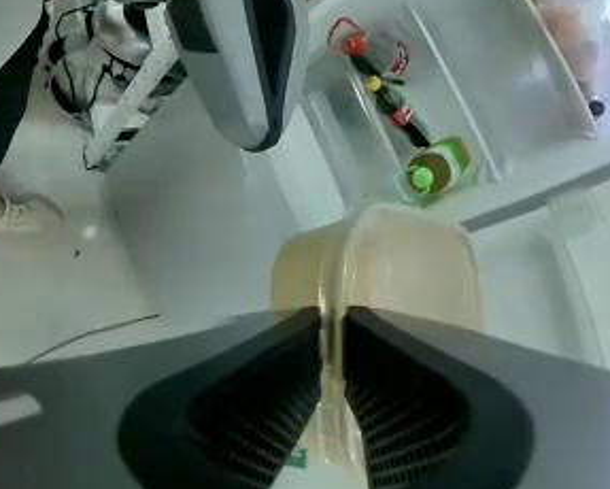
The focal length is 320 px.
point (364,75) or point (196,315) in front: point (364,75)
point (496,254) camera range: 34cm
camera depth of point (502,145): 72cm
